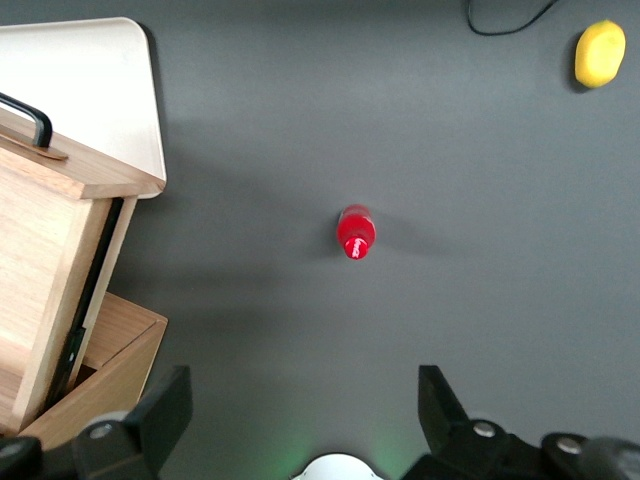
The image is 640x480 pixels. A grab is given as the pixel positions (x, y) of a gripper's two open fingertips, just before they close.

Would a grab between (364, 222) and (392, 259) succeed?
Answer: No

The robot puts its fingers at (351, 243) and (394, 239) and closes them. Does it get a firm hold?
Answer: No

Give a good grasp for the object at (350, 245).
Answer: [[334, 239], [378, 234]]

